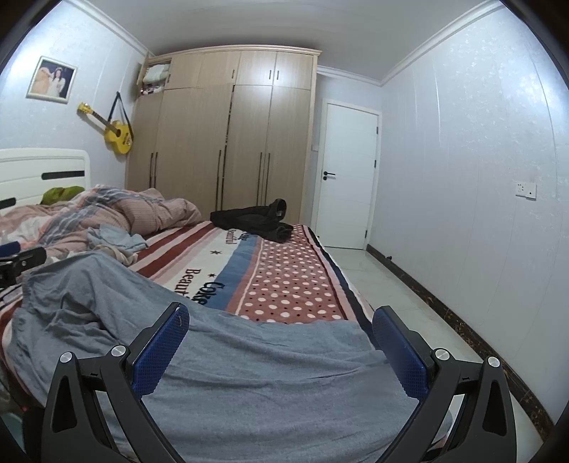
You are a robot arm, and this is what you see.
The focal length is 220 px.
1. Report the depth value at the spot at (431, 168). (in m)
1.58
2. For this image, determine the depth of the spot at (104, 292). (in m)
0.33
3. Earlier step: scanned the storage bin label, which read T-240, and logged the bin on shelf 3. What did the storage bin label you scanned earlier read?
T-240
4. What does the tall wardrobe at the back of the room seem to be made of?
It seems to be made of light-coloured wood or wood-effect board.
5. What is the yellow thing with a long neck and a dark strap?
A guitar
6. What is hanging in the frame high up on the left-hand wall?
It is a framed photograph of people.
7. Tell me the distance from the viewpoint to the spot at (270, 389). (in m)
0.27
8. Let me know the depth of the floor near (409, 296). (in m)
1.68
